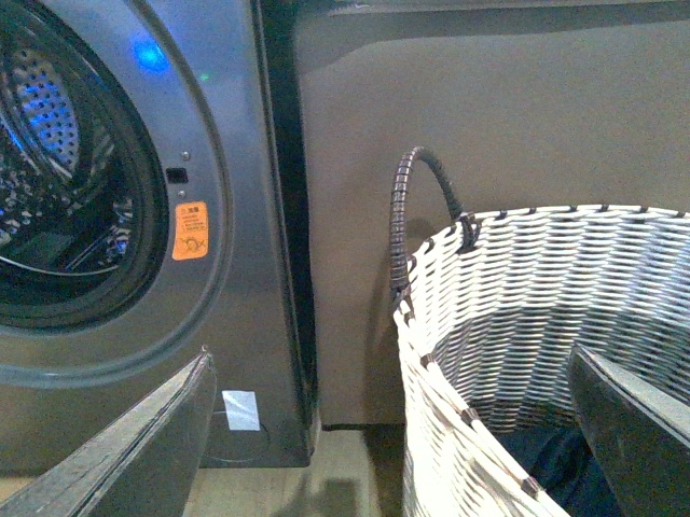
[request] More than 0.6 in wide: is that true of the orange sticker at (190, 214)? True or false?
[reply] True
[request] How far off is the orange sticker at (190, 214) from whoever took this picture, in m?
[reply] ~0.420 m
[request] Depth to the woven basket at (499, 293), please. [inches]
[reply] ~17.6 in
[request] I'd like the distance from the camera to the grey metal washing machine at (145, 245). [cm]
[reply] ~44.3 cm
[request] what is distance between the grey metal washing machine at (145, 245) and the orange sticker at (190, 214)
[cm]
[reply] ~6.7 cm
